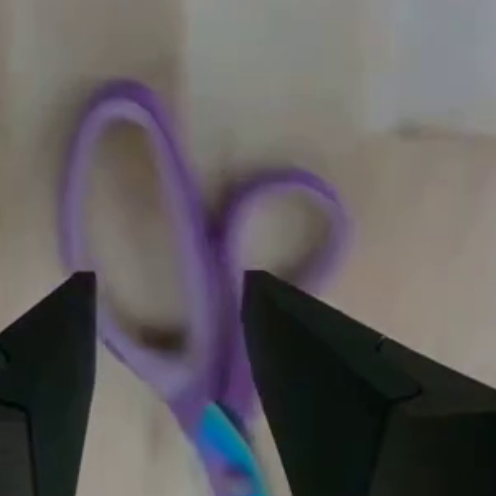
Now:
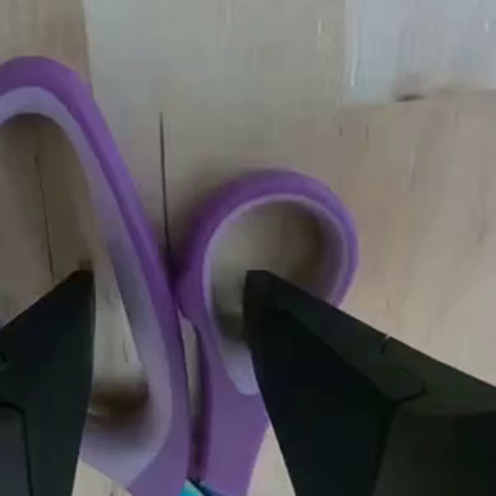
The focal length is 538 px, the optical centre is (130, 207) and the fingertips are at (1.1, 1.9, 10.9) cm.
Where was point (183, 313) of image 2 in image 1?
[222, 269]
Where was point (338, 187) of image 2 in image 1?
[349, 190]
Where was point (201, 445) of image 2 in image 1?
[225, 376]
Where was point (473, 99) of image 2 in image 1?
[455, 141]
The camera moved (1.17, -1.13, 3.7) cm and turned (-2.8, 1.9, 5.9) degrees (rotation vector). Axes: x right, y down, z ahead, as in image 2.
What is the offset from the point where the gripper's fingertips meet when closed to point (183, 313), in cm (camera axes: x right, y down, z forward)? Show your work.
Same point in image 1: (222, 269)
Lens distortion: small
Corrected for the turn = (222, 269) rotated by (2.8, -1.9, -5.9) degrees = (208, 234)
Shift in y = 234 - 313 = -79 px
Pixels from centre = 234 - 207 = 27 px
Depth = (focal length * move down - pixels from centre * move ahead) / shift = (538 * (-1.13) - 27 * 3.7) / (-79) = (-607.94 - 99.9) / (-79) = -707.84 / (-79) = 9.0 cm
Right of the camera = (x - centre x) * depth / focal length = (183 - 130) * 9.0 / 538 = 0.9 cm
Down from the camera = (y - centre y) * depth / focal length = (313 - 207) * 9.0 / 538 = 1.8 cm
From the fingertips = (right, down, depth) - fingertips = (0.9, 1.8, 9.0) - (1.1, 1.9, 10.9) = (-0.2, -0.1, -1.9) cm
Between the fingers? yes
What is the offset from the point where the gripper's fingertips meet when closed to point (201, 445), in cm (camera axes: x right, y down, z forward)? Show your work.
Same point in image 1: (225, 376)
Lens distortion: small
Corrected for the turn = (225, 376) rotated by (2.8, -1.9, -5.9) degrees = (221, 337)
Shift in y = 337 - 445 = -108 px
Pixels from centre = 337 - 207 = 130 px
Depth = (focal length * move down - pixels from centre * move ahead) / shift = (538 * (-1.13) - 130 * 3.7) / (-108) = (-607.94 - 481) / (-108) = -1088.94 / (-108) = 10.1 cm
Right of the camera = (x - centre x) * depth / focal length = (201 - 130) * 10.1 / 538 = 1.3 cm
Down from the camera = (y - centre y) * depth / focal length = (445 - 207) * 10.1 / 538 = 4.5 cm
From the fingertips = (right, down, depth) - fingertips = (1.3, 4.5, 10.1) - (1.1, 1.9, 10.9) = (0.2, 2.6, -0.8) cm
Between the fingers? no
